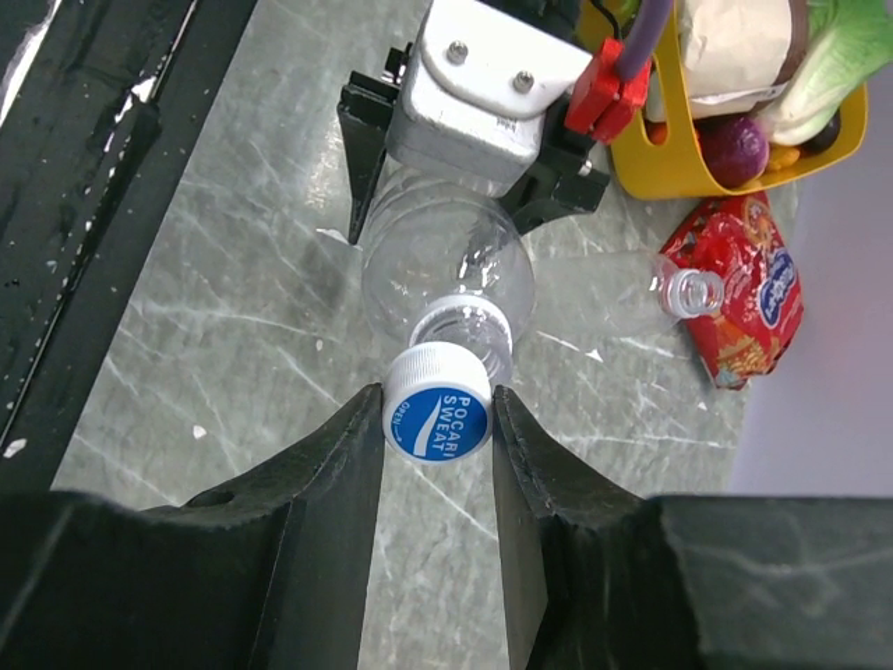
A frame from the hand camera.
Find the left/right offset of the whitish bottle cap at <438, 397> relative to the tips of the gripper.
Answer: 0.001 m right
